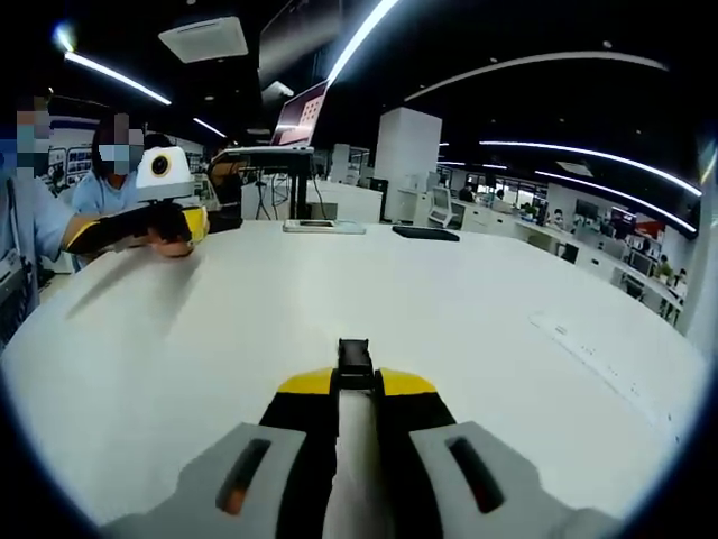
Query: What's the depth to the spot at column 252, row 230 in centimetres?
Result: 41.6 centimetres
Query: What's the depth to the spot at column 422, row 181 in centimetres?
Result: 413.9 centimetres
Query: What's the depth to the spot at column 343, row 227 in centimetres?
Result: 46.8 centimetres
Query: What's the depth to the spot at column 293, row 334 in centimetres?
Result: 16.0 centimetres
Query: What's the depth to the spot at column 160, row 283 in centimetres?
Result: 18.9 centimetres
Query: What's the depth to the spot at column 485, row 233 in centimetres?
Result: 240.9 centimetres
